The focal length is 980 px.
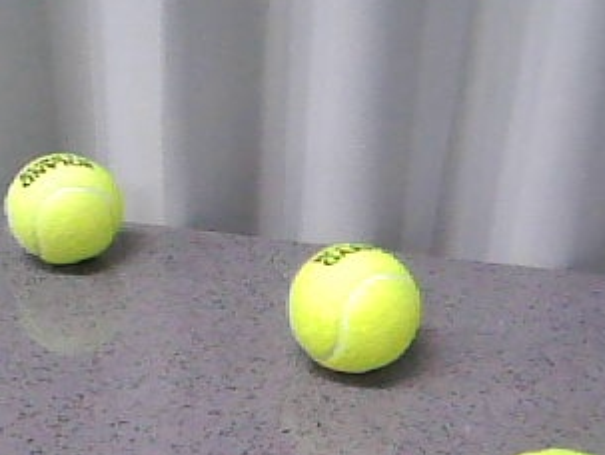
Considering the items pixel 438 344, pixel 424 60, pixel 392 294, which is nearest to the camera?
pixel 392 294

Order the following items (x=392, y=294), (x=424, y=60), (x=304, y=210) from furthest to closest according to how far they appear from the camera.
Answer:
(x=304, y=210) → (x=424, y=60) → (x=392, y=294)

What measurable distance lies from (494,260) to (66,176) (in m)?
0.283

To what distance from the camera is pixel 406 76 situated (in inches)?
24.51

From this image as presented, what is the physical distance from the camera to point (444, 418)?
475mm

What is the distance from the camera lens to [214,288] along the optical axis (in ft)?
1.916

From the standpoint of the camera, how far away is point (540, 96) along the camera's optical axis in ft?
1.998

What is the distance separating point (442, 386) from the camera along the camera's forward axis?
1.645 feet

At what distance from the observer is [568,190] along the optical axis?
0.627 metres

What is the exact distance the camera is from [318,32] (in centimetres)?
61.6

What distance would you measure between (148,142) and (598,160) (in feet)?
0.936

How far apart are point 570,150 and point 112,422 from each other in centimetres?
32.9

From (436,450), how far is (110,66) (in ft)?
1.106

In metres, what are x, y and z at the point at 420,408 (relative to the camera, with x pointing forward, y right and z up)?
(0.481, 0.058, -0.089)

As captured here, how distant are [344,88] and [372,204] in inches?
3.16

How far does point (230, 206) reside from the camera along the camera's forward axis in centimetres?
68.4

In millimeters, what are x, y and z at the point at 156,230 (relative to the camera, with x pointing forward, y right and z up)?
(657, -98, -2)

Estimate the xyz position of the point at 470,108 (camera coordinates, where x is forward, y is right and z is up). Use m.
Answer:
(0.639, 0.107, 0.075)

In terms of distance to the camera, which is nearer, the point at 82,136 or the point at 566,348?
the point at 566,348

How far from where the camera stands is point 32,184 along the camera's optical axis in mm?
570

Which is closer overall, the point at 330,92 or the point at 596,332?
the point at 596,332

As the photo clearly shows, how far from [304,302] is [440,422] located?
0.088 m
